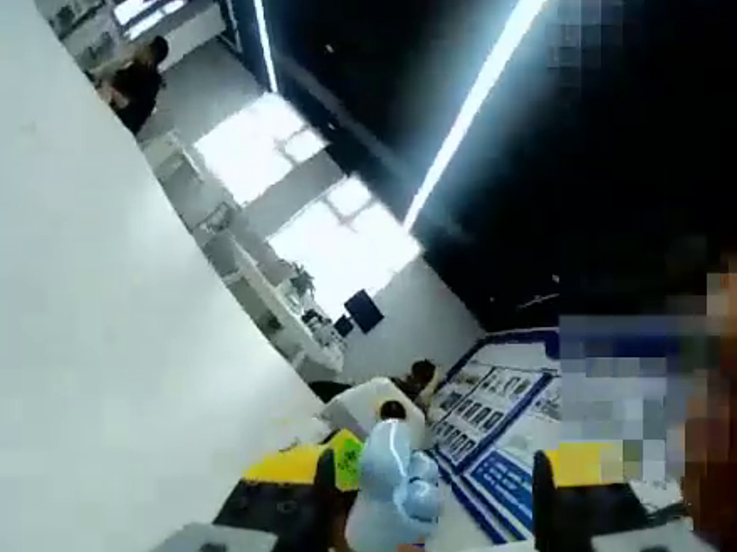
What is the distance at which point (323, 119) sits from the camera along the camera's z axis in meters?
4.466

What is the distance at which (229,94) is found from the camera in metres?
4.732

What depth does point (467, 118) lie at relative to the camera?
90.28 inches

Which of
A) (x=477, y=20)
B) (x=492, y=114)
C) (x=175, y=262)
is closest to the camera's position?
(x=175, y=262)

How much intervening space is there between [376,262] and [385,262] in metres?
0.115

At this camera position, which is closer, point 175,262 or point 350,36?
point 175,262

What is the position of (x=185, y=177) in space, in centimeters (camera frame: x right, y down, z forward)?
(-239.0, -124.4, 399.6)

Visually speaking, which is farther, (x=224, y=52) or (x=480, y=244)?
(x=224, y=52)

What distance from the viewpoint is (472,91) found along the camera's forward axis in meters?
2.042

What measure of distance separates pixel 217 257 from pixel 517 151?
2.664 meters

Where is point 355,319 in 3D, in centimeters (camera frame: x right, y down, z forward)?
(-16.7, 52.2, 425.0)

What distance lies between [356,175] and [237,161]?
1719mm

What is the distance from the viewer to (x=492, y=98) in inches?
89.09

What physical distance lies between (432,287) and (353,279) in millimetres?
1083

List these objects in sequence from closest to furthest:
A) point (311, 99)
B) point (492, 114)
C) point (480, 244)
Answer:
point (492, 114) < point (480, 244) < point (311, 99)

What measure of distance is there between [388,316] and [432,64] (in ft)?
10.142

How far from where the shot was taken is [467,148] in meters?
2.875

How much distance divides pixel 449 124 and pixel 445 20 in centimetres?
97.5

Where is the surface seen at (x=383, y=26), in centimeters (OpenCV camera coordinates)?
(2.7, -210.8, 246.0)

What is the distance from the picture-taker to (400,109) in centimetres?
314.9

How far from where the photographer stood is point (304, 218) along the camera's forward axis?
4.585 metres

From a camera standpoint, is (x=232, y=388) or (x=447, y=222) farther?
(x=447, y=222)

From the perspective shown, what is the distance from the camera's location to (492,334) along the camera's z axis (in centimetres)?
486.8
